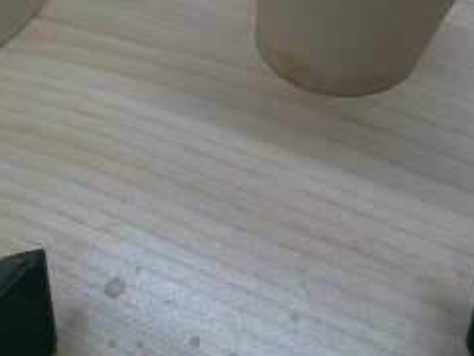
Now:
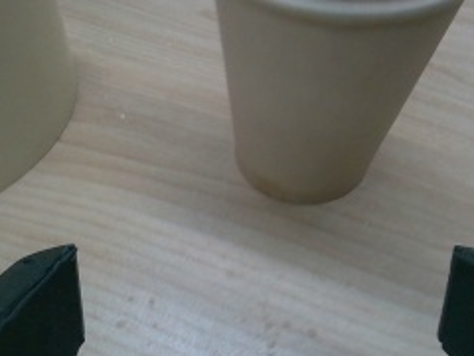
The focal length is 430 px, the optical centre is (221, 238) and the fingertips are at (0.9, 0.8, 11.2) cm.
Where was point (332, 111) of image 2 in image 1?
out of view
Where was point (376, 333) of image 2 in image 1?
[434, 246]
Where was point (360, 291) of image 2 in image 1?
[413, 197]
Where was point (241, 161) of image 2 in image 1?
[263, 45]
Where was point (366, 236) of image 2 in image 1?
[419, 134]
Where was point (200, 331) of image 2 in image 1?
[213, 241]
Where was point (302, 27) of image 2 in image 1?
out of view
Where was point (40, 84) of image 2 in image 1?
out of view
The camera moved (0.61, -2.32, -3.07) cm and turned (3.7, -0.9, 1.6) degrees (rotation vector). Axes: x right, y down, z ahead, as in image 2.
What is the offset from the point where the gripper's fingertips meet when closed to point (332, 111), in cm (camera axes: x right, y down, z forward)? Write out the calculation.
Same point in image 1: out of view, so can't triangulate
Depth ≈ 11.9 cm
Right of the camera = (x - centre x) * depth / focal length = (332 - 221) * 11.9 / 430 = 3.1 cm
Down from the camera = (y - centre y) * depth / focal length = (111 - 238) * 11.9 / 430 = -3.5 cm
From the fingertips = (right, down, depth) - fingertips = (3.1, -3.5, 11.9) - (0.9, 0.8, 11.2) = (2.2, -4.3, 0.7) cm
Between the fingers? no
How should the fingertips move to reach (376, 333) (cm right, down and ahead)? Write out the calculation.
Same point in image 1: (434, 246)
Lens distortion: small
Without the rotation = (434, 246) rotated by (-3.7, 0.9, -1.6) degrees = (444, 268)
Shift in x = 444 - 376 = 68 px
Pixels from centre = 444 - 221 = 223 px
Depth = (focal length * move right - pixels from centre * move ahead) / shift = (430 * 0.61 - 223 * (-3.07)) / 68 = (262.3 - (-684.61)) / 68 = 946.91 / 68 = 13.9 cm
Right of the camera = (x - centre x) * depth / focal length = (376 - 221) * 13.9 / 430 = 5.0 cm
Down from the camera = (y - centre y) * depth / focal length = (333 - 238) * 13.9 / 430 = 3.1 cm
From the fingertips = (right, down, depth) - fingertips = (5.0, 3.1, 13.9) - (0.9, 0.8, 11.2) = (4.1, 2.3, 2.7) cm
Between the fingers? no
